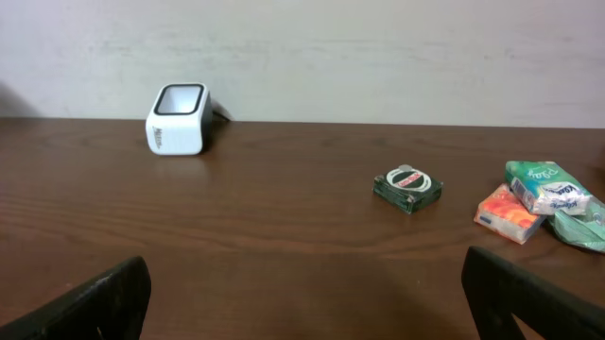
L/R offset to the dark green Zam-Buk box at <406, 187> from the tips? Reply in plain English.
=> For the dark green Zam-Buk box: 5.2 in right.
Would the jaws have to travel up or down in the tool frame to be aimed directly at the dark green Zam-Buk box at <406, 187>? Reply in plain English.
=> The gripper should go down.
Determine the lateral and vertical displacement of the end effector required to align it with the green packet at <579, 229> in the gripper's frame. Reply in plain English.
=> You'd move 11.4 in right and 4.6 in down.
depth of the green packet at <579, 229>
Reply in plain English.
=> That's 12.4 in.
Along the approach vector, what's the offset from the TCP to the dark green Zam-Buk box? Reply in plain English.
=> Estimated 10.6 in.
